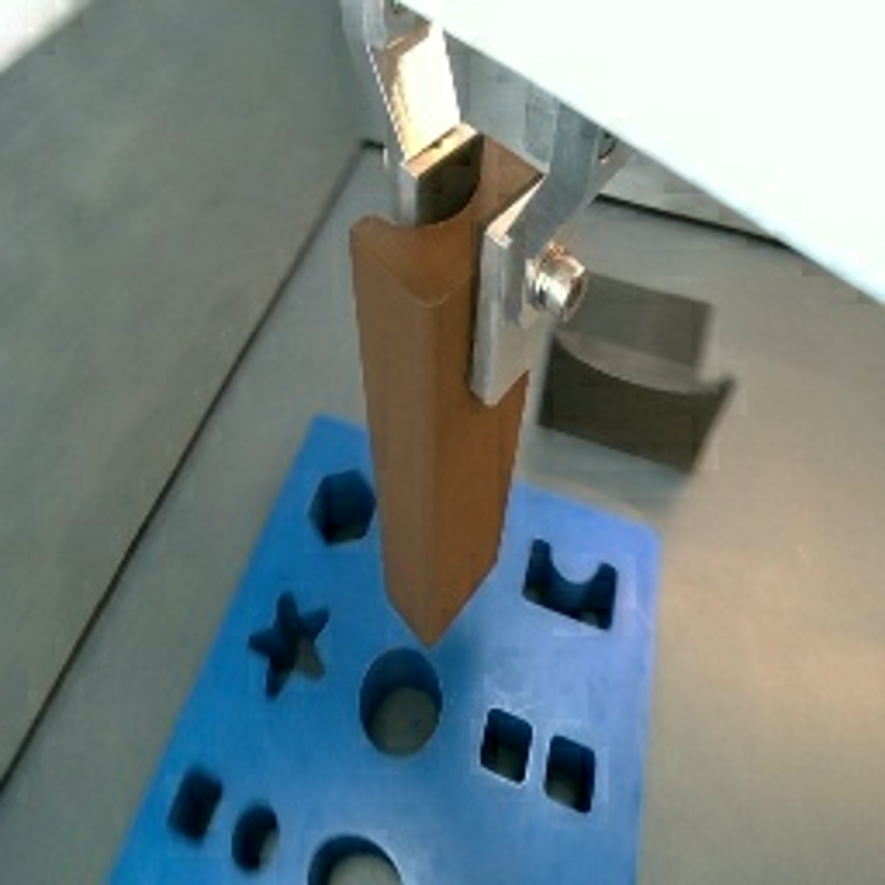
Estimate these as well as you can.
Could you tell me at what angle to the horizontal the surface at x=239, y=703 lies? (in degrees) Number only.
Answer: 0
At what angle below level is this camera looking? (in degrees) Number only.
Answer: 53
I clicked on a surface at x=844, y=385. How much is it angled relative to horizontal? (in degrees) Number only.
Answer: 0
